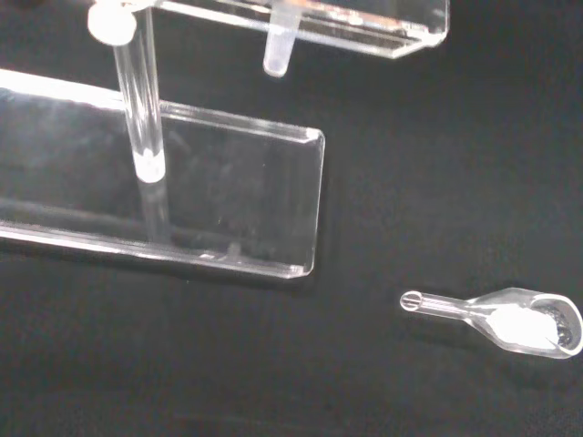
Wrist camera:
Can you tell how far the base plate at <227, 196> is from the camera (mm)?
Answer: 324
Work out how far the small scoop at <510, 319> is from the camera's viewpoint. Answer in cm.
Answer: 32.4
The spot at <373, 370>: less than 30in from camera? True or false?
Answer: true
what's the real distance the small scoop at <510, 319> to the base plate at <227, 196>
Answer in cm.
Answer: 17.9
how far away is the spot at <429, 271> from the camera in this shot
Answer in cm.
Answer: 33.0
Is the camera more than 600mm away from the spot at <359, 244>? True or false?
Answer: false
